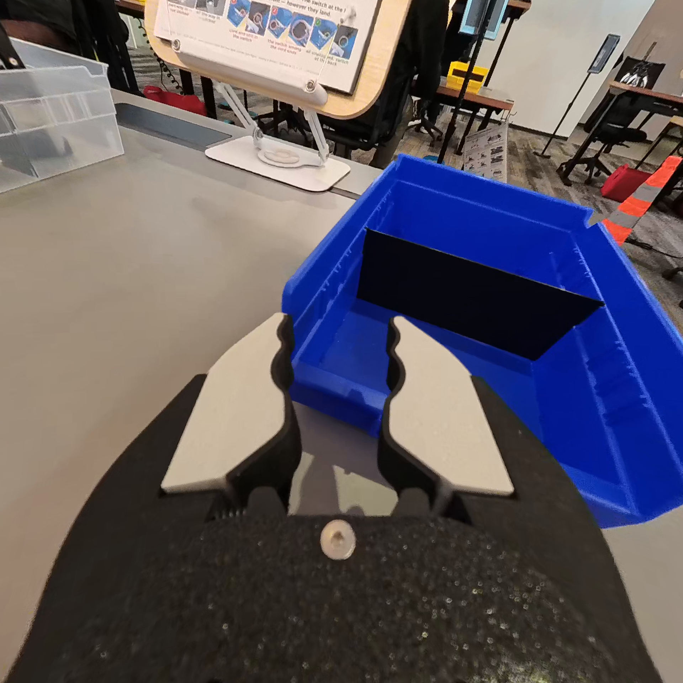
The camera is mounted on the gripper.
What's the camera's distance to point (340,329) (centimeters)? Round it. 26 centimeters.
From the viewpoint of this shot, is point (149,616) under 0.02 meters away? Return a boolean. False
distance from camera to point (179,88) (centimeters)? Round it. 275 centimeters.
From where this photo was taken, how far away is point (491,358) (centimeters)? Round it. 27 centimeters.
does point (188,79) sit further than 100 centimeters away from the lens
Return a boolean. True
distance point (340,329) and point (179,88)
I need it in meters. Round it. 3.80 meters.
